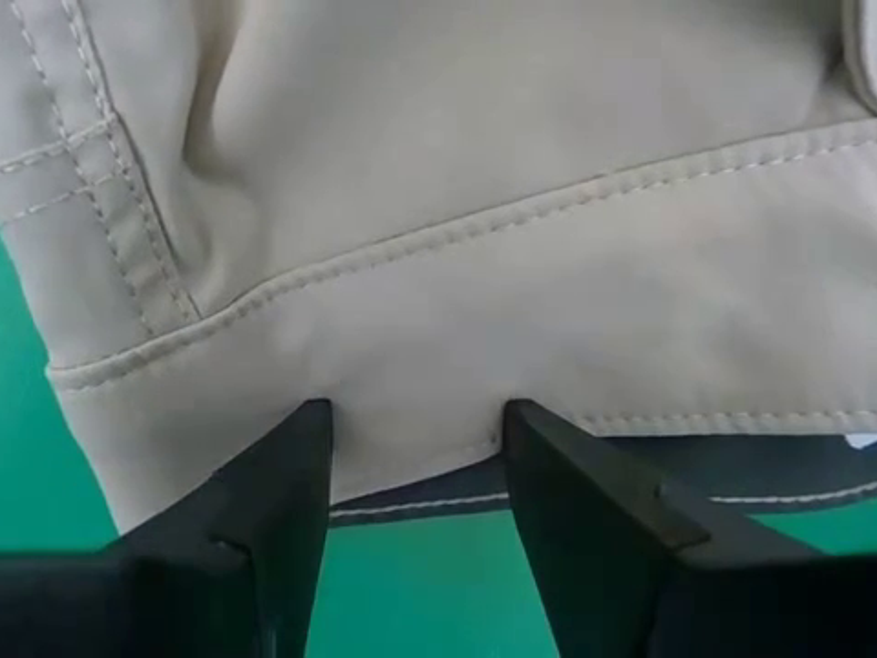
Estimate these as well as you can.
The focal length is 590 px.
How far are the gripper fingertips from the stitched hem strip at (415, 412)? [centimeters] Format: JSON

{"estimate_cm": 0.4}

